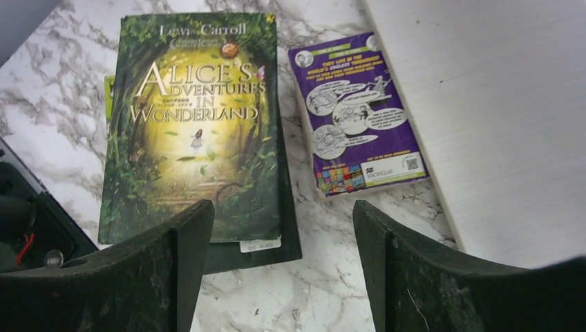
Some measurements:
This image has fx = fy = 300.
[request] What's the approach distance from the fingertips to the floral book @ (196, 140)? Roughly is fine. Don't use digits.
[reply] Eleven centimetres
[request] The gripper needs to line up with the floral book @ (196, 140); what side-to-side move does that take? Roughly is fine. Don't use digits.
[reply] Eight centimetres to the left
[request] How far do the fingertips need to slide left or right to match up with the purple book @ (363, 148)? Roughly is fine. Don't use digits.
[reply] Nine centimetres to the right
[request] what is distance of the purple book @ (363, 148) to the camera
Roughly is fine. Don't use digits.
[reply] Thirty-five centimetres
